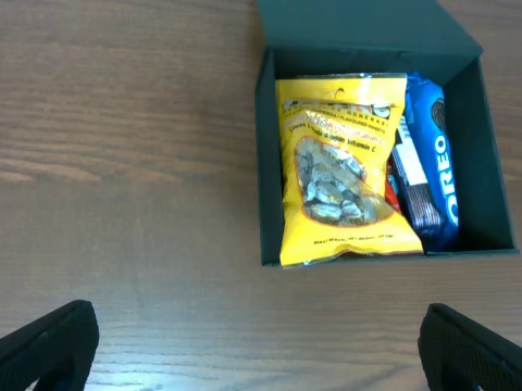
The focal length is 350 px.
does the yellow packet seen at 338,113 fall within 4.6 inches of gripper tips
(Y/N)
N

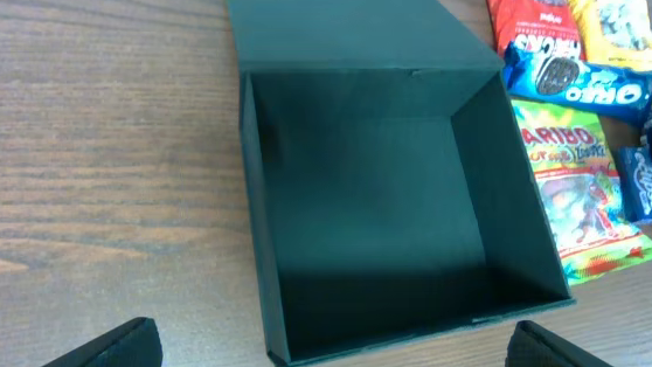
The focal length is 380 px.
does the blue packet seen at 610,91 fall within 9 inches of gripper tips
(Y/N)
N

